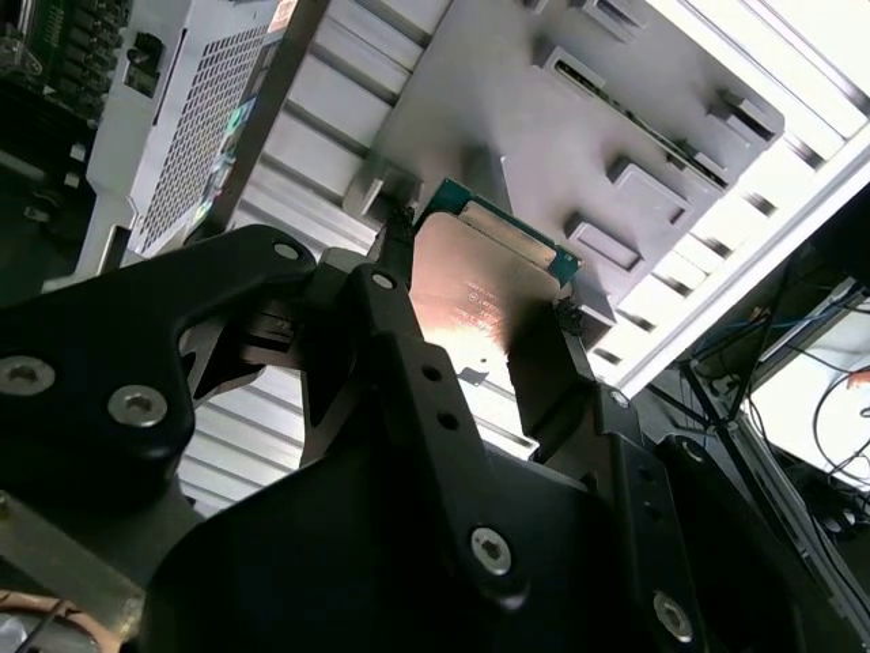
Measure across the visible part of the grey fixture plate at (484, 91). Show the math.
Physical span ≈ 21.5 cm
Edges: (430, 45), (712, 203)
Span in the image = sqrt((712 - 430)^2 + (203 - 45)^2) = 323 px
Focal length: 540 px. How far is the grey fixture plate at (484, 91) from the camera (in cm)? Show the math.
Depth = focal length * physical span / span in the image = 540 * 21.5 / 323 = 35.9 cm
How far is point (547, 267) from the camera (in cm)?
14.3
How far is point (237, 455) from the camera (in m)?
0.533
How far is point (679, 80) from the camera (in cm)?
32.6
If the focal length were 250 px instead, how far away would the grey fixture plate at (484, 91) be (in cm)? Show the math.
Depth = focal length * physical span / span in the image = 250 * 21.5 / 323 = 16.6 cm
